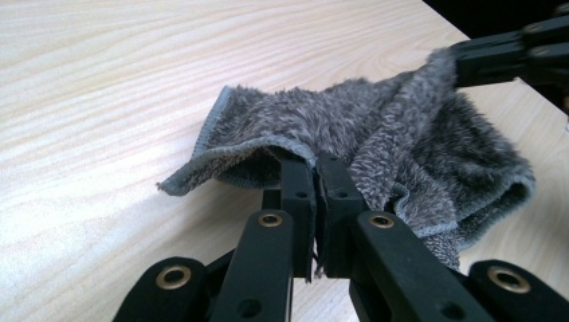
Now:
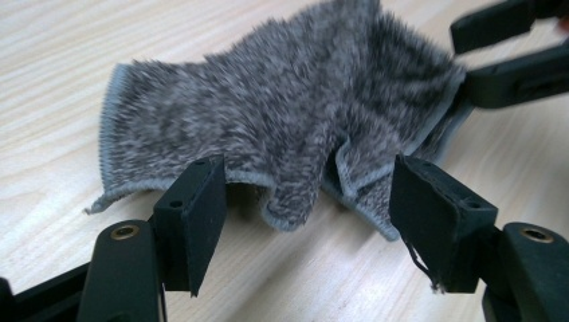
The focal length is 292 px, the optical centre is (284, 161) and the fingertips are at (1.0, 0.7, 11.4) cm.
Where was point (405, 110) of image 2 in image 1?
[455, 185]
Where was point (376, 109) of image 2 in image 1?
[430, 174]
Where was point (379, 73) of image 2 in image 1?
[439, 144]
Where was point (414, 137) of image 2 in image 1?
[457, 211]
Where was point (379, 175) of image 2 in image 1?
[432, 231]
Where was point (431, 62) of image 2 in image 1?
[491, 149]
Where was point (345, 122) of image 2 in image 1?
[404, 178]
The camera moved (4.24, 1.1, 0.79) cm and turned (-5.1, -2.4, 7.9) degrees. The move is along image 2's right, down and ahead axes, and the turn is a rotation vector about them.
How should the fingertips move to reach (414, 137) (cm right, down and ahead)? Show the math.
Same point in image 1: (457, 211)
Lens distortion: small
Corrected for the turn = (457, 211) rotated by (5.1, 2.4, -7.9) degrees = (476, 160)
Shift in x = 476 - 414 = 62 px
Pixels from centre = 476 - 284 = 192 px
Depth = (focal length * move right - pixels from centre * move ahead) / shift = (292 * 4.24 - 192 * 0.79) / 62 = (1238.08 - 151.68) / 62 = 1086.4 / 62 = 17.5 cm
Right of the camera = (x - centre x) * depth / focal length = (414 - 284) * 17.5 / 292 = 7.8 cm
Down from the camera = (y - centre y) * depth / focal length = (137 - 161) * 17.5 / 292 = -1.4 cm
Offset = (right, down, depth) - fingertips = (7.8, -1.4, 17.5) - (1.0, 0.7, 11.4) = (6.8, -2.1, 6.1) cm
Between the fingers? no
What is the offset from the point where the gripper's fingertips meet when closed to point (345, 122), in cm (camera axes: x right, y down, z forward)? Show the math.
Same point in image 1: (404, 178)
Lens distortion: small
Corrected for the turn = (404, 178) rotated by (5.1, 2.4, -7.9) degrees = (418, 134)
Shift in x = 418 - 345 = 73 px
Pixels from centre = 418 - 284 = 134 px
Depth = (focal length * move right - pixels from centre * move ahead) / shift = (292 * 4.24 - 134 * 0.79) / 73 = (1238.08 - 105.86) / 73 = 1132.22 / 73 = 15.5 cm
Right of the camera = (x - centre x) * depth / focal length = (345 - 284) * 15.5 / 292 = 3.2 cm
Down from the camera = (y - centre y) * depth / focal length = (122 - 161) * 15.5 / 292 = -2.1 cm
Offset = (right, down, depth) - fingertips = (3.2, -2.1, 15.5) - (1.0, 0.7, 11.4) = (2.2, -2.8, 4.1) cm
Between the fingers? no
